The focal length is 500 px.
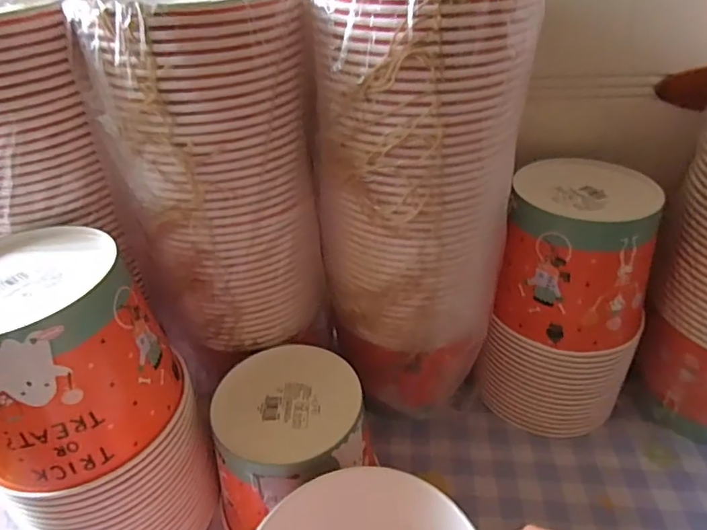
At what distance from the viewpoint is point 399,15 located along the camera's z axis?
1.035 ft

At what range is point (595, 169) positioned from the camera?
1.666ft

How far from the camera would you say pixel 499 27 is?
0.32 m

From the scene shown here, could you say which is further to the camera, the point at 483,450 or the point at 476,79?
the point at 483,450

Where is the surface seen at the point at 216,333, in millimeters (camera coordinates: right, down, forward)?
(-131, 65, 483)

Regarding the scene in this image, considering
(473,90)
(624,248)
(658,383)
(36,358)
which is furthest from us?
(658,383)

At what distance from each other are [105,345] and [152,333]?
5.0cm

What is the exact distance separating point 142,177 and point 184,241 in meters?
0.06

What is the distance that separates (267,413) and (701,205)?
41.7 cm

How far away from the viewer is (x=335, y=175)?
1.336 ft

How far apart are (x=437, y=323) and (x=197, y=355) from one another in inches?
10.05

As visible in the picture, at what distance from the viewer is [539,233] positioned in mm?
449

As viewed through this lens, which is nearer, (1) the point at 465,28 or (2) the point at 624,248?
(1) the point at 465,28

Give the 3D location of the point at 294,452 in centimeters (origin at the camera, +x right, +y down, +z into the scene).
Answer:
(-4.7, 14.9, 40.2)

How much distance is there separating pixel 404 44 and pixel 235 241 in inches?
7.87

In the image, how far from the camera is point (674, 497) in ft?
1.61

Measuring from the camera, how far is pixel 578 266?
441 mm

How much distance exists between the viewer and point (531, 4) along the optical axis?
0.34 m

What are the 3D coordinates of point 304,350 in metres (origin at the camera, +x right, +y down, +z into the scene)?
(-0.049, 0.084, 0.495)

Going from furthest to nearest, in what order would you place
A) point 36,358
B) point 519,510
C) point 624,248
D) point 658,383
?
point 658,383 → point 519,510 → point 624,248 → point 36,358

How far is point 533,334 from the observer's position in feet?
1.61

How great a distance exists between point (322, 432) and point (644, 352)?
362 millimetres
